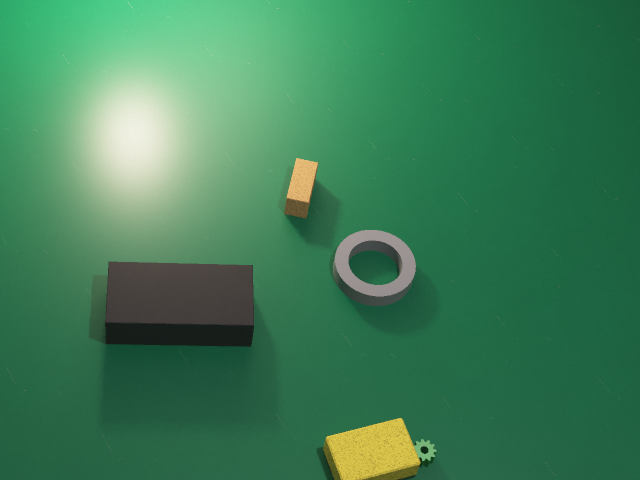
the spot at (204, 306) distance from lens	5.5 ft
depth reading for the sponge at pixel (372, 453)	5.2 ft
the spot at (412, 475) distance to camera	5.3 ft
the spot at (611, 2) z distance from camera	7.2 ft
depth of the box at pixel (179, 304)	5.5 ft
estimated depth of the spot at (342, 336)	5.7 ft
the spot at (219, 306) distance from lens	5.5 ft
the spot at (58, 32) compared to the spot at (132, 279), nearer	the spot at (132, 279)
